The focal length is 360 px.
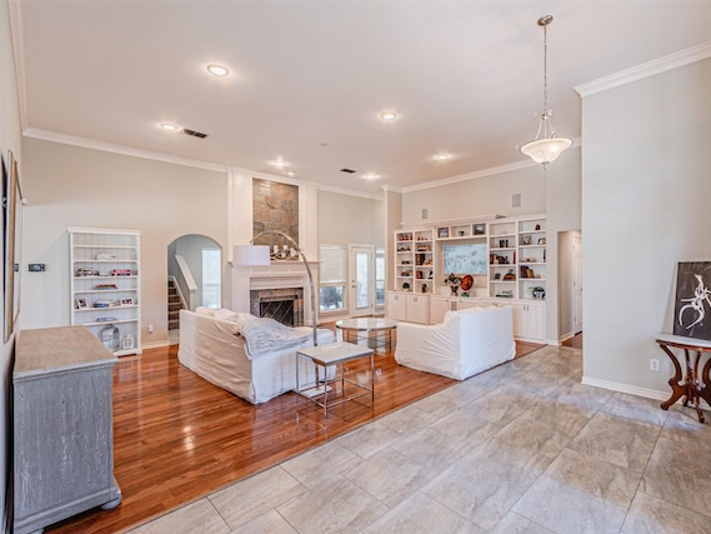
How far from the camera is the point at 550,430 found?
9.92 ft

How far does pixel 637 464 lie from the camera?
2493mm

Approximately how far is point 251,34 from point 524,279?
231 inches

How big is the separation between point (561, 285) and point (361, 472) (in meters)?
5.37

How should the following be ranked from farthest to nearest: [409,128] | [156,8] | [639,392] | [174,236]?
[174,236], [409,128], [639,392], [156,8]

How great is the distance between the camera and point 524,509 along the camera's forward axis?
2.09 m

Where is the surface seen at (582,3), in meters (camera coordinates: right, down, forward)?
(1.74, -2.01, 2.66)

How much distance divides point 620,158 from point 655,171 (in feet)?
1.18

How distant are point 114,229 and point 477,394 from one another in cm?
596

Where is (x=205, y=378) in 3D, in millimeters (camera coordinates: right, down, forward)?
(-1887, 1410, 4660)

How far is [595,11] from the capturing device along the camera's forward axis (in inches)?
108

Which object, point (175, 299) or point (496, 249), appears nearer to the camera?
point (496, 249)

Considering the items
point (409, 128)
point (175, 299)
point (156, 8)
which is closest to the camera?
point (156, 8)

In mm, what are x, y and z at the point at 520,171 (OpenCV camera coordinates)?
(3210, -1840, 6810)

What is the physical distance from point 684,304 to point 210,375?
5.22 m

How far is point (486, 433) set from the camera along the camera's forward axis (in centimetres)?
302

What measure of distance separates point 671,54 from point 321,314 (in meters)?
7.54

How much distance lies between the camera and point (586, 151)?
13.1ft

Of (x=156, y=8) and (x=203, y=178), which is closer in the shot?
(x=156, y=8)

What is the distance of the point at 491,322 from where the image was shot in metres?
4.89

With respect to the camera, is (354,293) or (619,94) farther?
(354,293)

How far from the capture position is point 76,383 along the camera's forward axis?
7.21 ft

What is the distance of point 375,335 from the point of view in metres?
6.99
